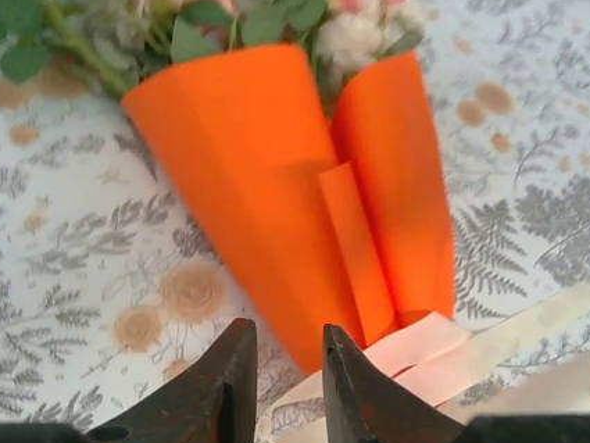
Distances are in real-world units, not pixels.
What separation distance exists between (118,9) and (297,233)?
0.227 metres

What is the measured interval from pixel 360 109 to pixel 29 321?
23.4 centimetres

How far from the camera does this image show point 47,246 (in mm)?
341

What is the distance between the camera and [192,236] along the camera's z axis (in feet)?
1.224

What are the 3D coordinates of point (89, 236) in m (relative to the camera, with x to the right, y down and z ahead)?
(-0.134, 0.010, 0.352)

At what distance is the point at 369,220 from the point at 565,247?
0.237 metres

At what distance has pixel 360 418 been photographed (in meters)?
0.080

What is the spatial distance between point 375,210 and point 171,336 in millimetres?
147

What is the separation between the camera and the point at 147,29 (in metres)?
0.404

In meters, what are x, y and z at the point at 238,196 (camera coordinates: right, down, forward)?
(-0.033, -0.014, 0.318)

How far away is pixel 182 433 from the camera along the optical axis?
0.071 meters

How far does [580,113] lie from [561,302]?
23.2cm

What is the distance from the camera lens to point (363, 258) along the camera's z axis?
0.293 metres

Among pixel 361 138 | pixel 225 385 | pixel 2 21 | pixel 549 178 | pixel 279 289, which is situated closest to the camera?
pixel 225 385

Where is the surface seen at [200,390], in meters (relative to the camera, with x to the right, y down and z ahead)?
(-0.016, 0.029, 0.092)

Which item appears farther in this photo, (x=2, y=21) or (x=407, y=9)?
(x=407, y=9)

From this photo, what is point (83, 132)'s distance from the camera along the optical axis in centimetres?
39.1

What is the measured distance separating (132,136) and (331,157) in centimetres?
16.2

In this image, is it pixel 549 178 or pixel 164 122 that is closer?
pixel 164 122

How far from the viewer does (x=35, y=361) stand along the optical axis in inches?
11.99

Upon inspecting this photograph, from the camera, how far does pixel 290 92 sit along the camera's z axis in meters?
0.326

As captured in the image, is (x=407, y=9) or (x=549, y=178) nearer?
(x=407, y=9)

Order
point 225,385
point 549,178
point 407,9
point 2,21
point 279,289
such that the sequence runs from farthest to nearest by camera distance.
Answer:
point 549,178
point 407,9
point 2,21
point 279,289
point 225,385
